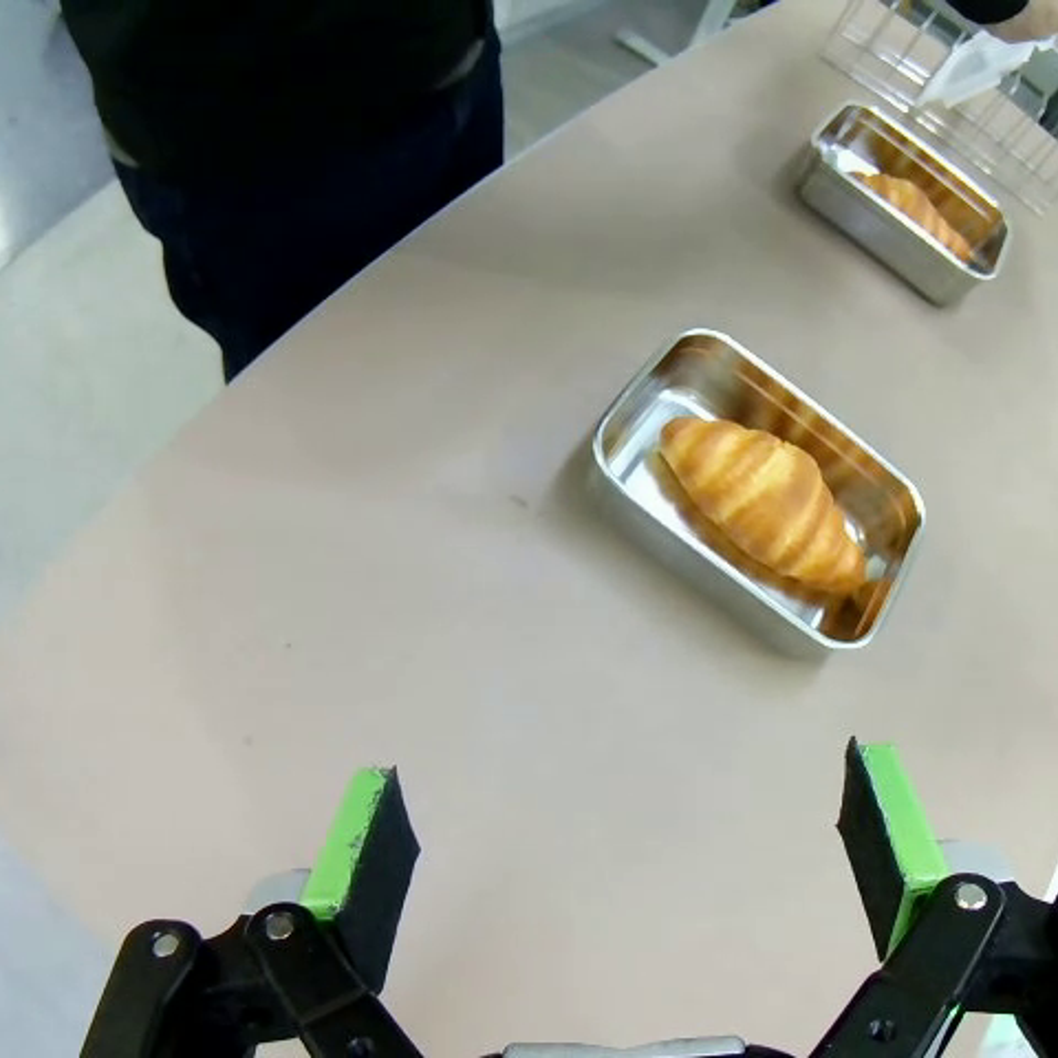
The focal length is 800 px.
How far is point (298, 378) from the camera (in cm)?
42.5
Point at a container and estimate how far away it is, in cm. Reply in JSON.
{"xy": [704, 375], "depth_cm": 46.6}
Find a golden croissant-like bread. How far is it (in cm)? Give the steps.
Position in the image: (752, 486)
Edge pixels: (709, 421), (831, 594)
Span in the image = sqrt((831 - 709)^2 + (594 - 421)^2) = 212 px
Physical span ≈ 12.2 cm
Depth = focal length * physical span / span in the image = 800 * 12.2 / 212 = 46.0 cm
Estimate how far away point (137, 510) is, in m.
0.372
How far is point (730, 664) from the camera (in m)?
0.439
